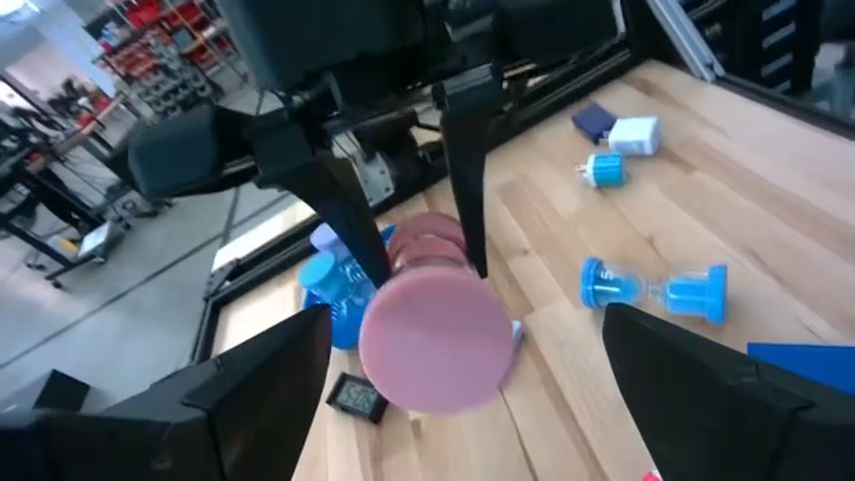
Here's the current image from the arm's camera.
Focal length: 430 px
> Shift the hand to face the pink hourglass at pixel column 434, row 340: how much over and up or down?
left 0.9 centimeters, down 1.0 centimeters
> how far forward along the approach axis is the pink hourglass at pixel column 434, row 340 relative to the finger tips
0.6 centimeters
